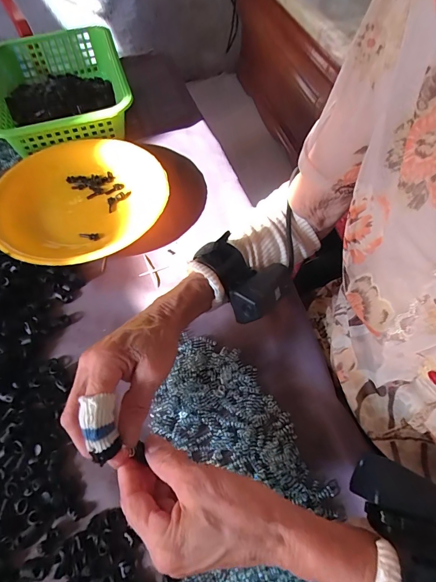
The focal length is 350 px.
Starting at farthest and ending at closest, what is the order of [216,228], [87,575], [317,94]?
[317,94]
[216,228]
[87,575]

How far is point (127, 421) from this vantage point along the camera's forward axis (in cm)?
25.0

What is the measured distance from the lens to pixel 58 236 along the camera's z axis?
46.2cm

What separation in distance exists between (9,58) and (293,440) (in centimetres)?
78.9

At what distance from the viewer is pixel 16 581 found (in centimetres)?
28.7

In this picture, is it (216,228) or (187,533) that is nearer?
(187,533)

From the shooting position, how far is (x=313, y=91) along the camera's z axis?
3.339 feet

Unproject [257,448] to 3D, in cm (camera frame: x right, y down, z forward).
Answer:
(3.7, 15.1, 33.8)

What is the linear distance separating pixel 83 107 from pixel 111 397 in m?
0.565

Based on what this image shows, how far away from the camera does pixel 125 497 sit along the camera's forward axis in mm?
232

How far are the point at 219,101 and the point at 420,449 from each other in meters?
1.667

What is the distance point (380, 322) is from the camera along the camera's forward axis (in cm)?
27.6

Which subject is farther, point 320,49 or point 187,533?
point 320,49

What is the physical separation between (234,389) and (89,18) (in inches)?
64.33

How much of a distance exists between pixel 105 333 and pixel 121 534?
0.659 ft

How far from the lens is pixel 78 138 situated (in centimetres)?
55.0

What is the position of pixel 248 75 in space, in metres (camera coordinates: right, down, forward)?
(0.135, -0.970, 1.601)

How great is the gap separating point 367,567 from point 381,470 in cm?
5.9

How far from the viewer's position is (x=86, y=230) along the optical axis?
48.4 centimetres

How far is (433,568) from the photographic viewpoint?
20.0 centimetres

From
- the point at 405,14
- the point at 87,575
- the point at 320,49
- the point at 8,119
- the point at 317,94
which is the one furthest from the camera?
the point at 317,94

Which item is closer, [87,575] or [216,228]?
[87,575]

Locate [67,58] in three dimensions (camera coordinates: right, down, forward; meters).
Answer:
(-0.299, -0.459, 0.686)
